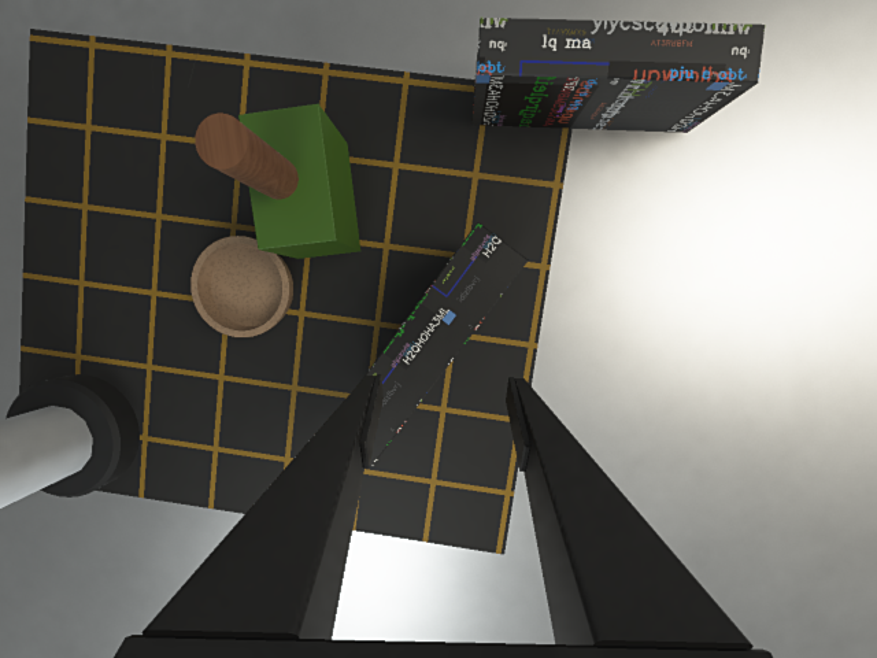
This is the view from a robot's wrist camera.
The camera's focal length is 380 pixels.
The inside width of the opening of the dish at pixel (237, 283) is 0.06 m.
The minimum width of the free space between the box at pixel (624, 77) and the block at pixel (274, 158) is 0.09 m.
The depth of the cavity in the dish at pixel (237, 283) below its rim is 0.01 m.
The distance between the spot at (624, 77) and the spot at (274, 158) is 0.18 m.
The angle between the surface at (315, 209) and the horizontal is 0°.
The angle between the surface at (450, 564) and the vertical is 90°.
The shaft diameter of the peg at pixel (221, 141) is 0.02 m.
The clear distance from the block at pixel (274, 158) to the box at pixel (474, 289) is 0.06 m.
